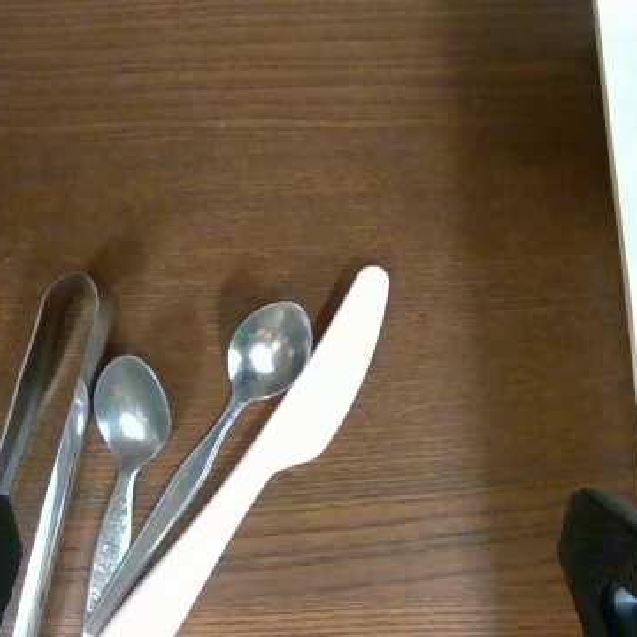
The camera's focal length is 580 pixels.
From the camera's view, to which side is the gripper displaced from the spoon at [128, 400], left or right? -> right
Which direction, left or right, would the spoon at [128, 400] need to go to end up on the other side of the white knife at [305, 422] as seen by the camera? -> right
